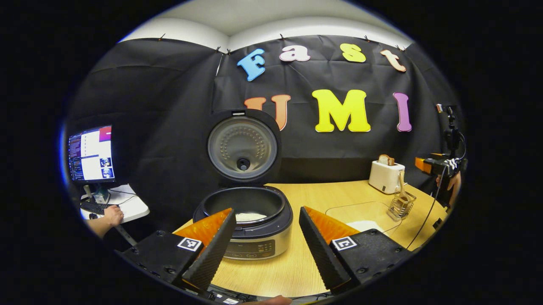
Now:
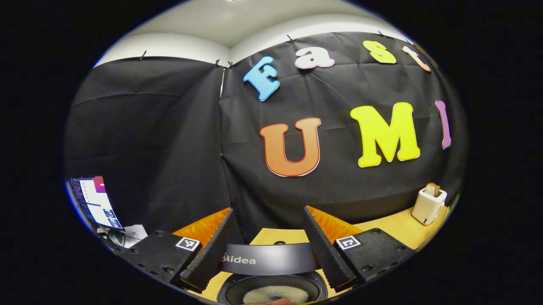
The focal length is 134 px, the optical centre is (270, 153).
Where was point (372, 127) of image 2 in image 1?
[327, 104]
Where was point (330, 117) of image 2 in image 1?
[297, 95]
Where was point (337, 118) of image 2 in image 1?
[303, 96]
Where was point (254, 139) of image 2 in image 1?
[239, 107]
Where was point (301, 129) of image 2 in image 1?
[275, 102]
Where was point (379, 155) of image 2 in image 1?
[332, 124]
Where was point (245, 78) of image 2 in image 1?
[238, 63]
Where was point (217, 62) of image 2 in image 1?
[218, 49]
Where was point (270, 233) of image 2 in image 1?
hidden
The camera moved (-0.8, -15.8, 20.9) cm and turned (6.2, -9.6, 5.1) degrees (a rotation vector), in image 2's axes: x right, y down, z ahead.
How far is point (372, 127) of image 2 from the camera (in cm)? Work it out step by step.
In image 1: (327, 104)
Lens distortion: too large to triangulate
Depth ≈ 42.4 cm
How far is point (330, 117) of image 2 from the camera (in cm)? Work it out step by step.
In image 1: (297, 95)
Lens distortion: too large to triangulate
Depth ≈ 52.5 cm
